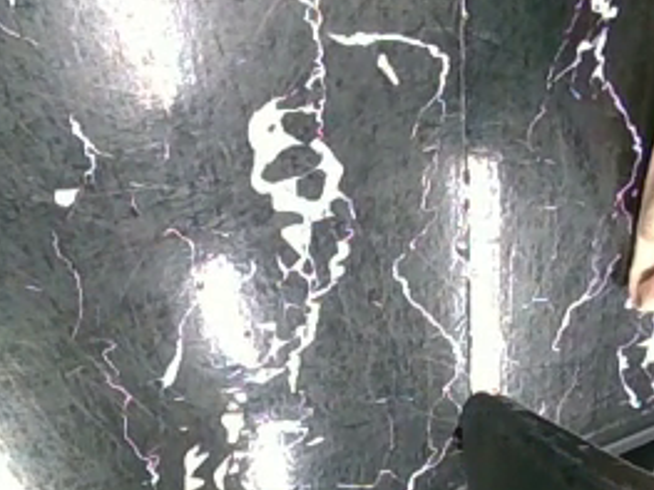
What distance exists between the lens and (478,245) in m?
0.316

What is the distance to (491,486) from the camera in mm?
141

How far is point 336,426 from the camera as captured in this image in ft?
1.122

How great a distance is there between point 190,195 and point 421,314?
0.100 m

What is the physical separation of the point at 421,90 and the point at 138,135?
8.0 cm

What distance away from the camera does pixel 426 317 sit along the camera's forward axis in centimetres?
32.7

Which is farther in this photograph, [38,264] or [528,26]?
[528,26]

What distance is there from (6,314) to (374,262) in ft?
0.367

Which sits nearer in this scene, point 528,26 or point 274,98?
point 274,98

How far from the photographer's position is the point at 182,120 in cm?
24.5

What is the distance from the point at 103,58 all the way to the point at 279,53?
0.149 feet

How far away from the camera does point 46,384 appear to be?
27.7cm

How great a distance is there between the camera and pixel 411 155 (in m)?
0.283

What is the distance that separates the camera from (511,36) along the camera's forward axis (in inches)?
10.73

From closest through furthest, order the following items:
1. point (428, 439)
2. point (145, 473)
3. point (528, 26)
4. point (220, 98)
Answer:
point (220, 98), point (528, 26), point (145, 473), point (428, 439)

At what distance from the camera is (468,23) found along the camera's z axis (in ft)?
0.868

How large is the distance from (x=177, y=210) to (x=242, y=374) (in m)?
0.070

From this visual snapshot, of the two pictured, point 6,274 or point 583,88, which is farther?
point 583,88

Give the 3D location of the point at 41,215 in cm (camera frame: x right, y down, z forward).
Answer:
(-7.4, -0.8, 24.4)

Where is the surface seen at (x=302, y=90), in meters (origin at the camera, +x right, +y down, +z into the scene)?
(-0.007, -0.040, 0.255)

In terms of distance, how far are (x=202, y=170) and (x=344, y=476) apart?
0.502 feet

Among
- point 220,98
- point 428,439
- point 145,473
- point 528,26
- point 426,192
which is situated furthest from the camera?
point 428,439

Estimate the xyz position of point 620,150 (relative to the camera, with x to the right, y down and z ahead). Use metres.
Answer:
(0.090, -0.029, 0.317)
